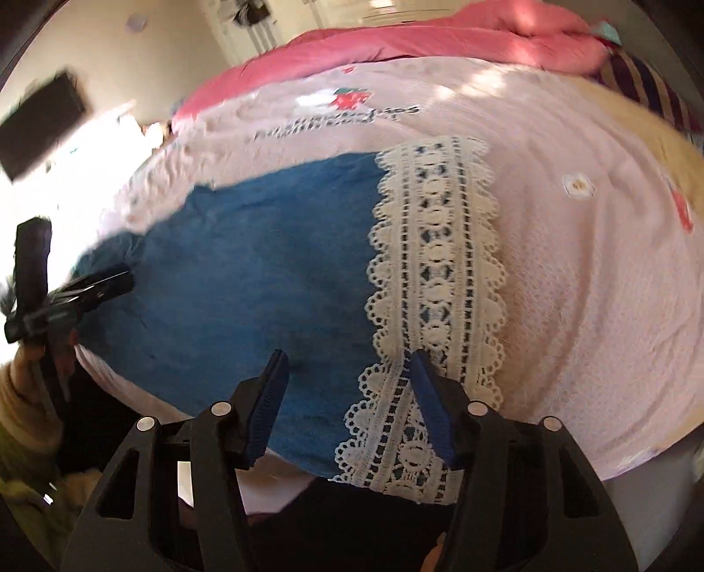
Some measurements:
Q1. How far does the camera sit from the point at x=337, y=475? No need to be exact.
A1. Roughly 0.10 m from the viewpoint.

Q2. In the actual world, the point at x=157, y=393 is how far from the point at x=160, y=321? No need to be exact.
A2. 0.06 m

Q3. Is the point at x=174, y=339 more than 0.09 m from where the picture was taken? Write 1 for yes and 0 for no.
A3. 1

Q4. Range to the point at x=160, y=321? No need to be exact.
A4. 0.18 m.

Q5. Compared with the point at x=157, y=393, is the point at x=378, y=511 closer to the camera? Write 1 for yes and 0 for no.
A5. 1

Q6. Can you tell how far the point at x=290, y=291 is from the camera? No need to be exact.
A6. About 0.15 m from the camera.

